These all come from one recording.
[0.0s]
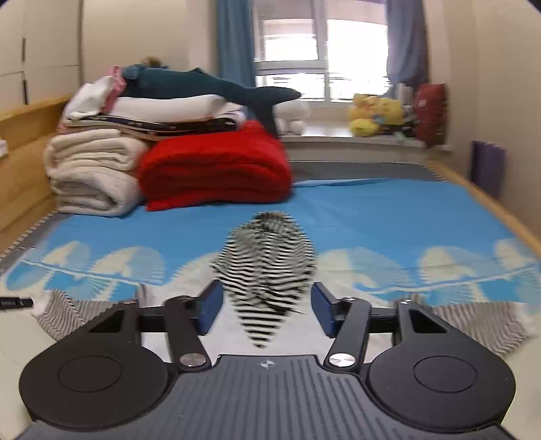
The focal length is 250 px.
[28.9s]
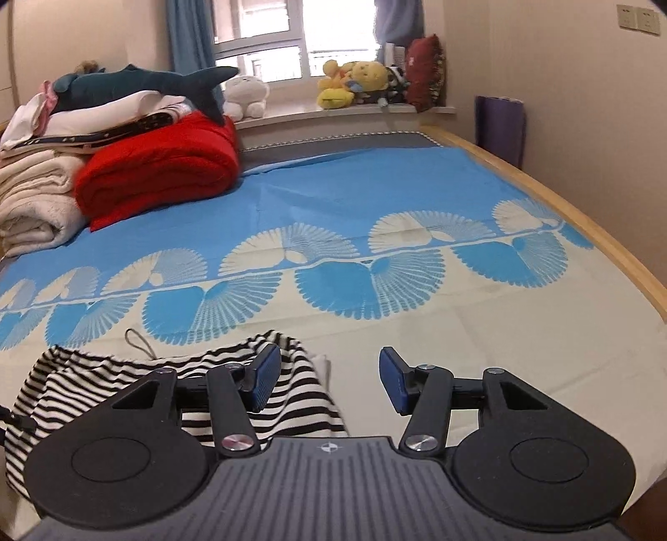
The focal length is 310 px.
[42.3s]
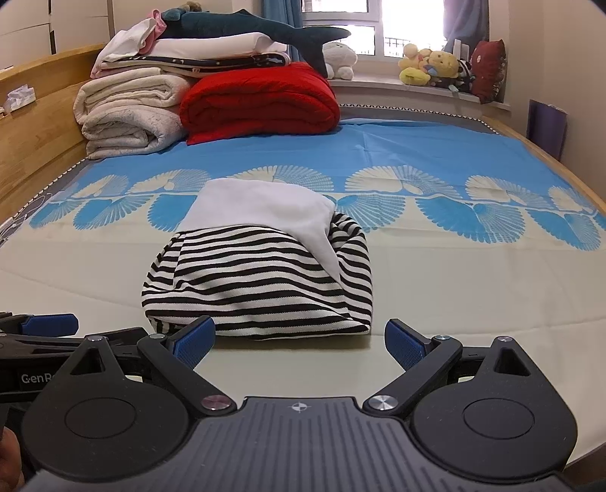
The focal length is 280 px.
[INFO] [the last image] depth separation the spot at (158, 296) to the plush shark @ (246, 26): 54cm
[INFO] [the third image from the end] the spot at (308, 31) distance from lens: 167cm
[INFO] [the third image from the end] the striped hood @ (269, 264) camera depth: 57cm
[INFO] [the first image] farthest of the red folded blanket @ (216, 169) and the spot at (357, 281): the red folded blanket @ (216, 169)
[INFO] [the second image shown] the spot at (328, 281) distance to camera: 52cm
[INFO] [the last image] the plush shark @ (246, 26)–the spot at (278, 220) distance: 101cm
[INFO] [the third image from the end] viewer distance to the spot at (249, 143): 84cm
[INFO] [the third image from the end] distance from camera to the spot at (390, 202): 87cm
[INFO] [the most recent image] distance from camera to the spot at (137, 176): 77cm
